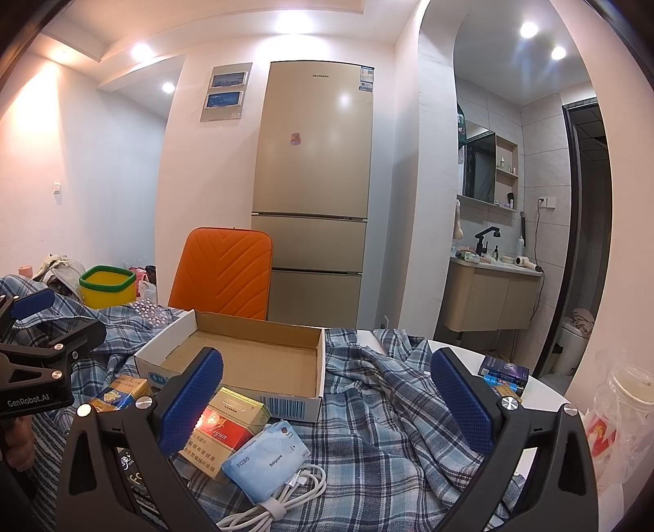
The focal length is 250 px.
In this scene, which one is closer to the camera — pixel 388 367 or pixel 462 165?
pixel 388 367

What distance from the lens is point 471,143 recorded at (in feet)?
4.646

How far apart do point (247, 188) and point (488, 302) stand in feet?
5.438

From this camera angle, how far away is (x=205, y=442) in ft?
0.541

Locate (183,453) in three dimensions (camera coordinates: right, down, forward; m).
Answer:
(-0.127, 0.157, 0.154)

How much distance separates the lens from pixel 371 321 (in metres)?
1.757

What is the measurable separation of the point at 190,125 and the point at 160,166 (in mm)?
379

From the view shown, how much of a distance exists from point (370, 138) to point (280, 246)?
2.107 ft

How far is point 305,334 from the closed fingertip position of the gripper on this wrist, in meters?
0.293

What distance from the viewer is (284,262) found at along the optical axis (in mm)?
1113

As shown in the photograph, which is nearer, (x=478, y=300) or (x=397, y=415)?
(x=397, y=415)

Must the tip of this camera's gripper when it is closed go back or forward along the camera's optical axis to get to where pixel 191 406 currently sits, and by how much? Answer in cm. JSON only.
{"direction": "back", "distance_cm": 5.5}

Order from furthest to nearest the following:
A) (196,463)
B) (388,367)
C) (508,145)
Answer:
(508,145), (388,367), (196,463)

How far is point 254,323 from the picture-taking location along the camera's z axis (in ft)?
1.350

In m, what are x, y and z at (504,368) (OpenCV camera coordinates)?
(0.306, 0.160, 0.332)

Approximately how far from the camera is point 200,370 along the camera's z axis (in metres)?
0.086

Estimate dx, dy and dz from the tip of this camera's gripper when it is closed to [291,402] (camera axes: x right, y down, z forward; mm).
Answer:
(-38, 95, 109)

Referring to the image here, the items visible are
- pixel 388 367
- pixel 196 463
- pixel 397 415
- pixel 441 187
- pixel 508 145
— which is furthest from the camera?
pixel 508 145

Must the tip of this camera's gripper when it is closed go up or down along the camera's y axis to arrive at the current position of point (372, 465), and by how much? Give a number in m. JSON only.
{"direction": "down", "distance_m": 0.144}

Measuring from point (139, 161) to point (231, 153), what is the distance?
208.4cm

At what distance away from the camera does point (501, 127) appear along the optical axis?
1.425 metres

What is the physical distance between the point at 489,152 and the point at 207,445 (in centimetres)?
211.1

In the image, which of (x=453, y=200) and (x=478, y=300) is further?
(x=478, y=300)

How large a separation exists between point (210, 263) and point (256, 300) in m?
0.203

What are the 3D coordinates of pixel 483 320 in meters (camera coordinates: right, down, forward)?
(0.948, 0.267, 1.294)

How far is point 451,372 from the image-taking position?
8.5 centimetres

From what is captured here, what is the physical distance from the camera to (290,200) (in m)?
1.053
